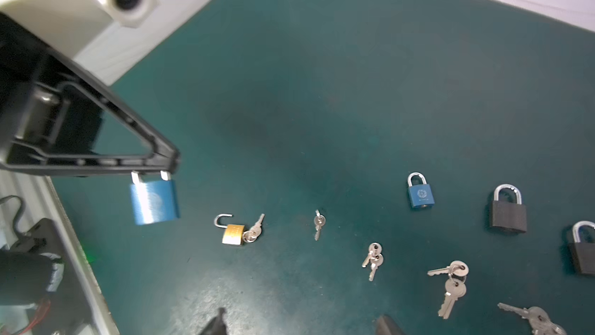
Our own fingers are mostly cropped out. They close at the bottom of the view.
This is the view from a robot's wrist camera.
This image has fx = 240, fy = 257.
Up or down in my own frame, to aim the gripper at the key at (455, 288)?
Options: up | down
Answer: down
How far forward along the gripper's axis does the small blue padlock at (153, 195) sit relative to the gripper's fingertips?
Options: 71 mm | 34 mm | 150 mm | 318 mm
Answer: 71 mm
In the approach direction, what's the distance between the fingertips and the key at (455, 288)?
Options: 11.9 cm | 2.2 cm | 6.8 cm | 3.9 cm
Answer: 11.9 cm
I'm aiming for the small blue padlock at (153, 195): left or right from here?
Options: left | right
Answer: left
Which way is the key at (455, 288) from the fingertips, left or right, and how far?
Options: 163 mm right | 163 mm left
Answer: 163 mm right
